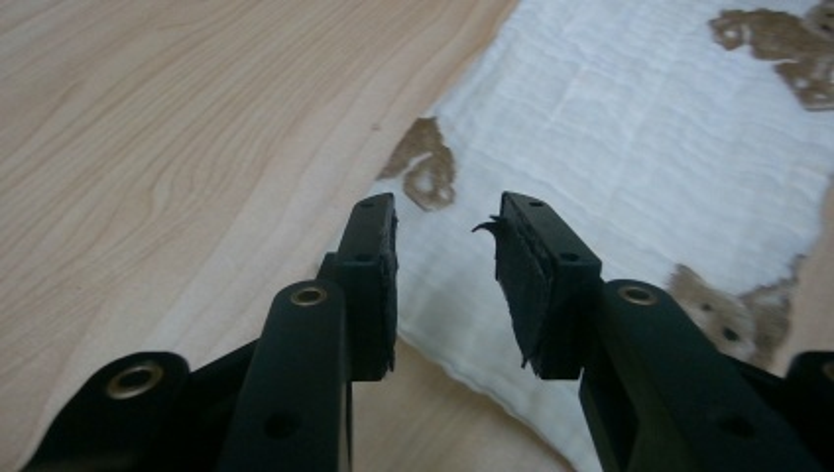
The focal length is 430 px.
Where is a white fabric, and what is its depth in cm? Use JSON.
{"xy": [606, 117], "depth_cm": 18.5}
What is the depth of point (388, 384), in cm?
14.0
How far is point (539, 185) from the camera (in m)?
0.17
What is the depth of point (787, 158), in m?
0.18
